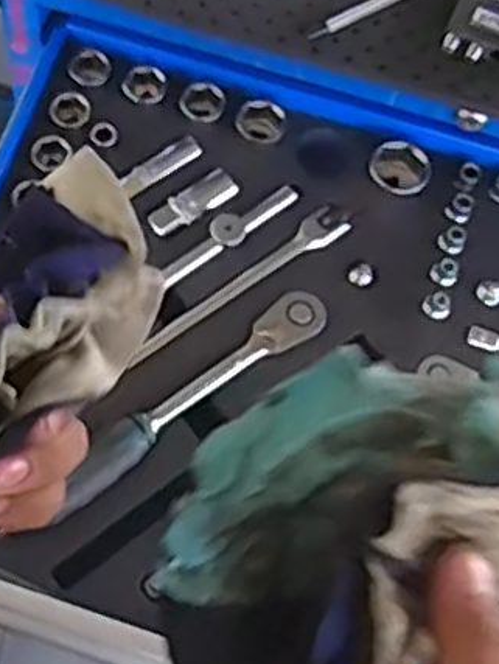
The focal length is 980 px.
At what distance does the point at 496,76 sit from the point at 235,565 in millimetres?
422

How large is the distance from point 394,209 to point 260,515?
0.402 meters

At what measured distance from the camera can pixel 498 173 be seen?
699 mm

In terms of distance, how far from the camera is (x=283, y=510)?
0.324 metres

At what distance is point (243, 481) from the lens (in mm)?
327

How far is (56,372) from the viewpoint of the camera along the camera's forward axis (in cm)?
32.1

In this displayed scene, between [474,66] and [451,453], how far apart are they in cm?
38.5

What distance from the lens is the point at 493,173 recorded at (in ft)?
2.296

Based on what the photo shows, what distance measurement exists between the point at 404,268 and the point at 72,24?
0.955 feet

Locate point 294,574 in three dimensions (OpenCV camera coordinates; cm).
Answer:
(1.4, 7.9, 32.6)

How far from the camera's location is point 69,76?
70.1 cm

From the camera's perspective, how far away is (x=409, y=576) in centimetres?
30.2

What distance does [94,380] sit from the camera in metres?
0.322

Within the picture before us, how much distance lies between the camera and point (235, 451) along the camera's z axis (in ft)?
1.081

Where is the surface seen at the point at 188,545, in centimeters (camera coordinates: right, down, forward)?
(-2.1, 7.0, 32.7)

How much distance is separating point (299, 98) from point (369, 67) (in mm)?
71

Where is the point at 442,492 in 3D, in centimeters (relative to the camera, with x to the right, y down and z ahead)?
(5.5, 4.6, 29.4)
